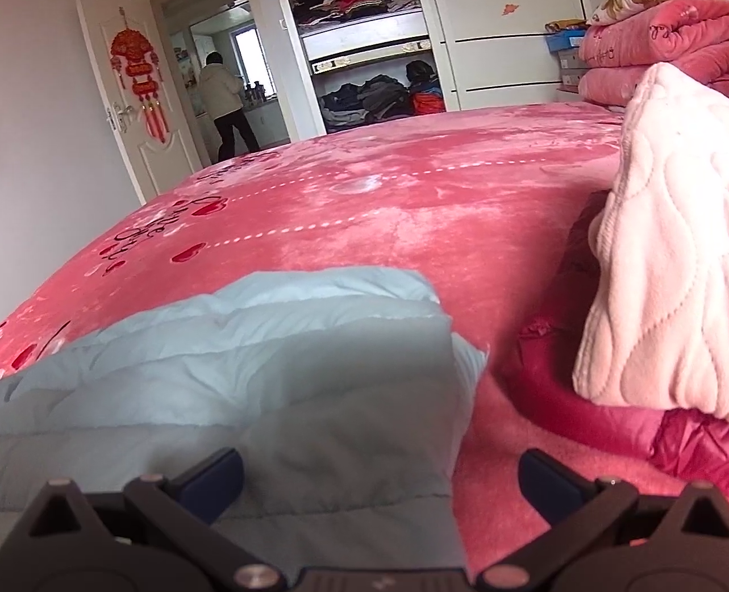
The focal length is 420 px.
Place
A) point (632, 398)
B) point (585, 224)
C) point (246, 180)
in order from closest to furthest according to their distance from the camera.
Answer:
1. point (632, 398)
2. point (585, 224)
3. point (246, 180)

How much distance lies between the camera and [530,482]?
0.348ft

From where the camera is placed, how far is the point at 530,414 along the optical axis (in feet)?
0.62

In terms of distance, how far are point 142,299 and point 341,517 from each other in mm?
424

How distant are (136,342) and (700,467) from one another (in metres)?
0.28

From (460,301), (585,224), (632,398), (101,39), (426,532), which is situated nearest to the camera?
(426,532)

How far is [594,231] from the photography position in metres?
0.16

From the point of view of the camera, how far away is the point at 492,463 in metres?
0.17

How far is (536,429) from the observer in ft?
0.61

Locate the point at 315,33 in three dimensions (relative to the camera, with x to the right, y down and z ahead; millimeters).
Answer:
(-292, -1511, 2085)

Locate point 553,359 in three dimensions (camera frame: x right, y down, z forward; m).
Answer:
(0.085, 0.027, 0.178)

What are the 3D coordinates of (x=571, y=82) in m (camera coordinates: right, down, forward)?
(1.034, -1.141, 1.801)

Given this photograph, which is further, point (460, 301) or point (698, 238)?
point (460, 301)

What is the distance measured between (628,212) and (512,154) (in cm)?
52.1

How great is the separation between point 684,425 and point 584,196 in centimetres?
34.3

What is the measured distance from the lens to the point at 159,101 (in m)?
2.46

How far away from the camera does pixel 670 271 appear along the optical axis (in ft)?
0.38

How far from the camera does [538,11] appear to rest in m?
1.80

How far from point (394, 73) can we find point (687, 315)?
258.7 cm

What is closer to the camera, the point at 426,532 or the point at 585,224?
the point at 426,532

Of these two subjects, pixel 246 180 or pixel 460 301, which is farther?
pixel 246 180

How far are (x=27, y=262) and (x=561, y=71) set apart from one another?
9.133ft

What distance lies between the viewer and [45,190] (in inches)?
63.83
